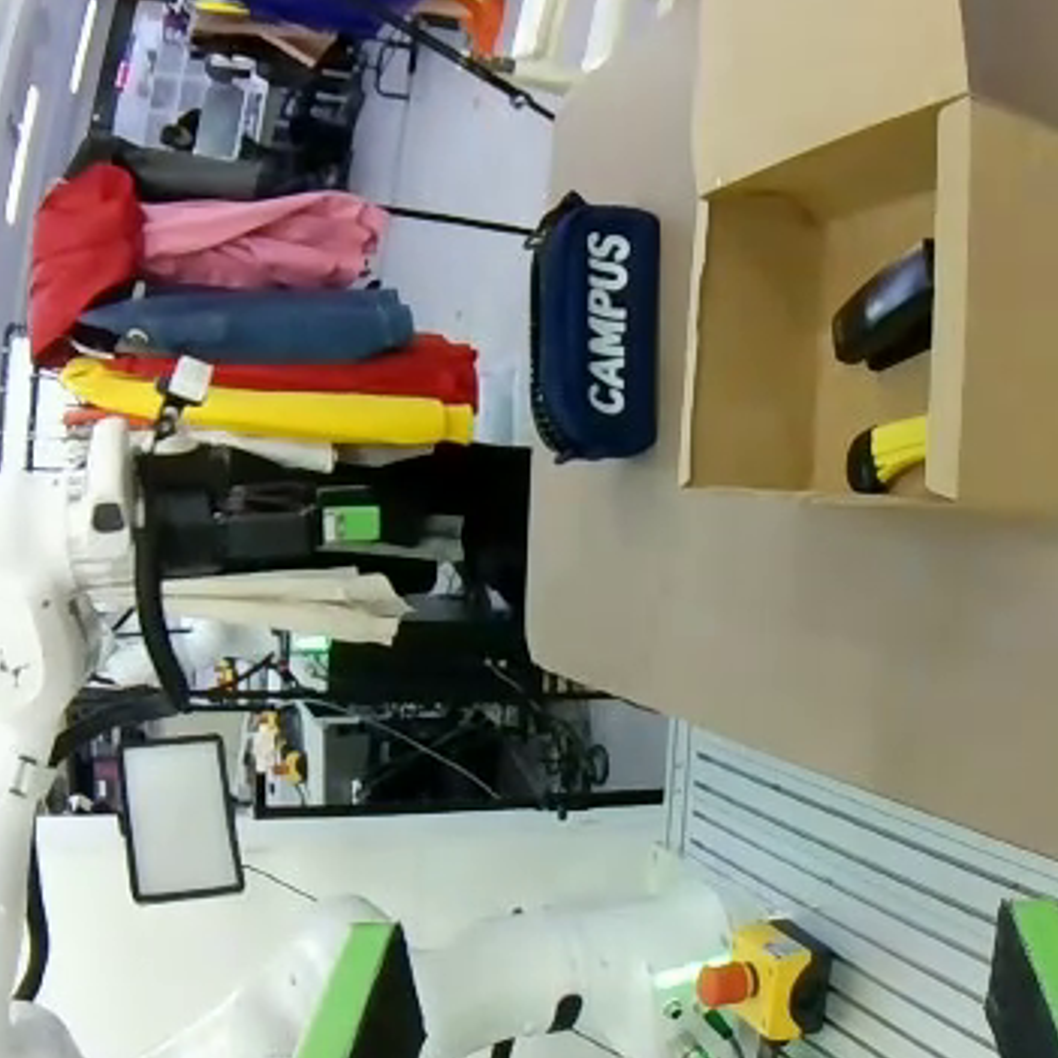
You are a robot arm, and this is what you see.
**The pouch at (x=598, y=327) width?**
About 10.3 centimeters, judging by the image.

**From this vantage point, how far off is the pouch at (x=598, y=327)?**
83.7 centimeters or so.

